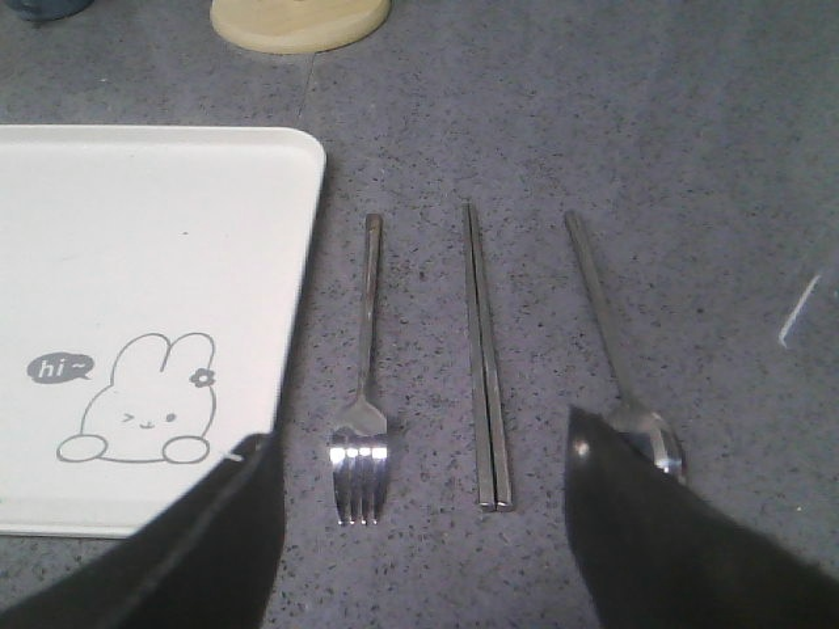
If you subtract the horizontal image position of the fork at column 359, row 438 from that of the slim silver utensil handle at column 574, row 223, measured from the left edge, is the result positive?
yes
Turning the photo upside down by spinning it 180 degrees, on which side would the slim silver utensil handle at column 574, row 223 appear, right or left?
left
